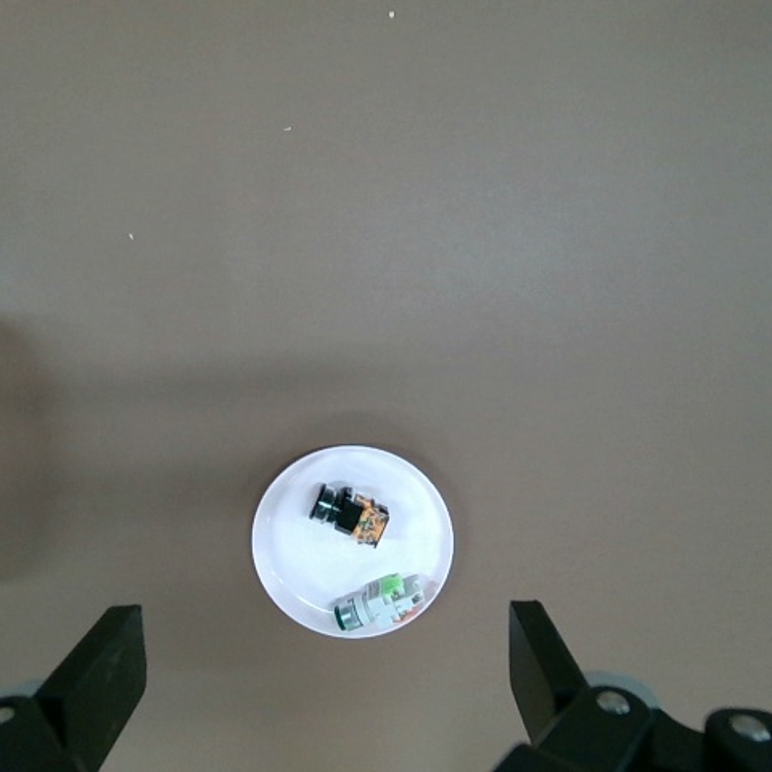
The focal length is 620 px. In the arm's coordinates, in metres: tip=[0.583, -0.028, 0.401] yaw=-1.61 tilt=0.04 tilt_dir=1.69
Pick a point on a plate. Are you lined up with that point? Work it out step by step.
Plate: at (301, 555)
Spot straight below the gripper: (367, 399)
Gap right in the image ≈ -0.064 m
Gap up in the image ≈ -0.148 m
Image right, in the arm's axes = (cos(yaw), sin(yaw)) = (cos(-1.61), sin(-1.61)) = (-0.039, -0.999)
Image up, in the arm's axes = (-sin(yaw), cos(yaw)) = (0.999, -0.039)
Move = gap right * image right + gap up * image up = -0.064 * (-0.039, -0.999) + (-0.148) * (0.999, -0.039) = (-0.145, 0.070) m
Target = tip + move = (0.583, -0.028) + (-0.145, 0.070) = (0.438, 0.042) m
Length of the move = sqrt((-0.145)^2 + 0.070^2) = 0.161 m
Lined up (within 0.02 m)? 0.161 >= 0.02, so no
